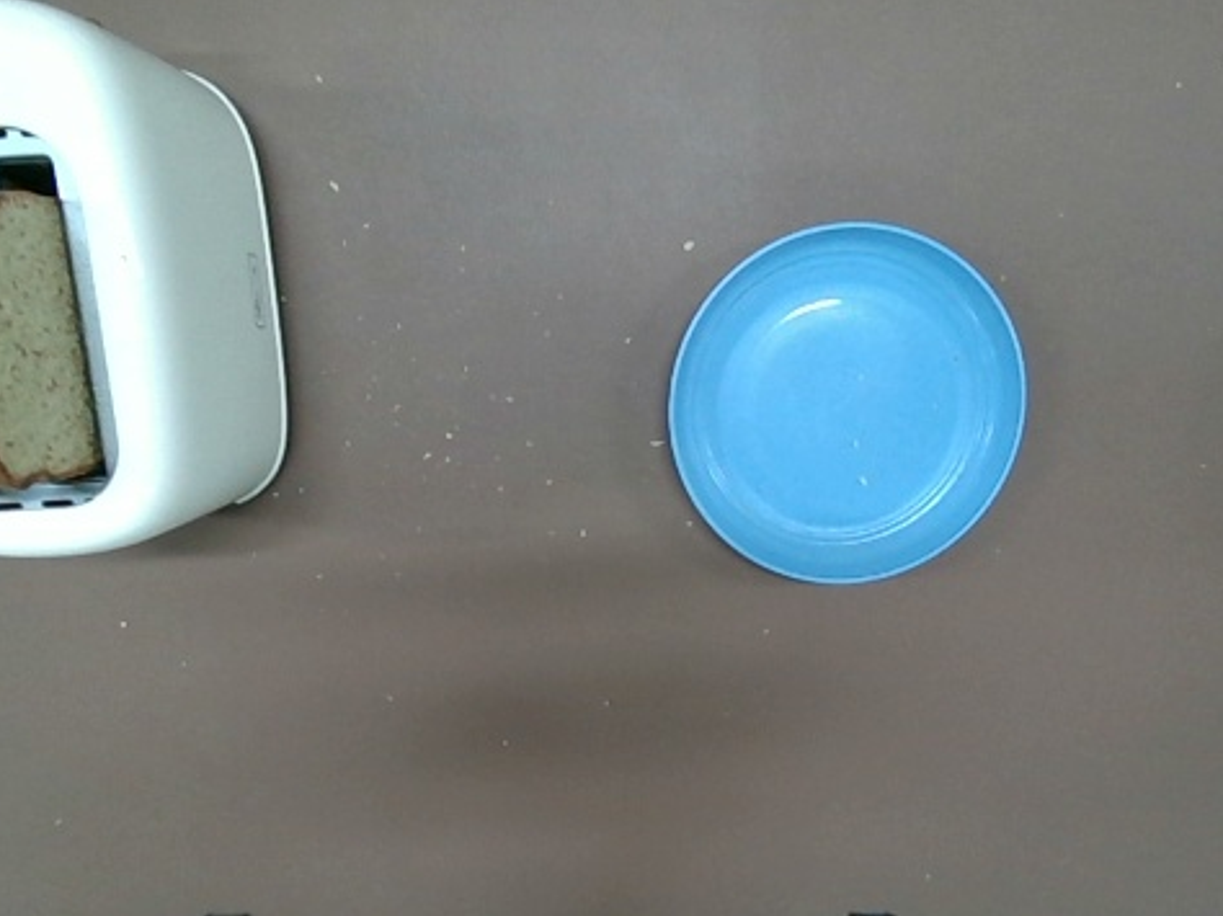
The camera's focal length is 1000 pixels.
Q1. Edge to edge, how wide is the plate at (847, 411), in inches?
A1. The plate at (847, 411): about 7.7 in.

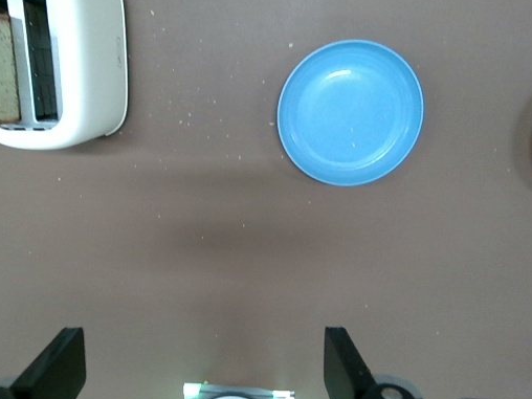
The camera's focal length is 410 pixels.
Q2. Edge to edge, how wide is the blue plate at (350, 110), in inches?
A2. The blue plate at (350, 110): about 7.7 in.

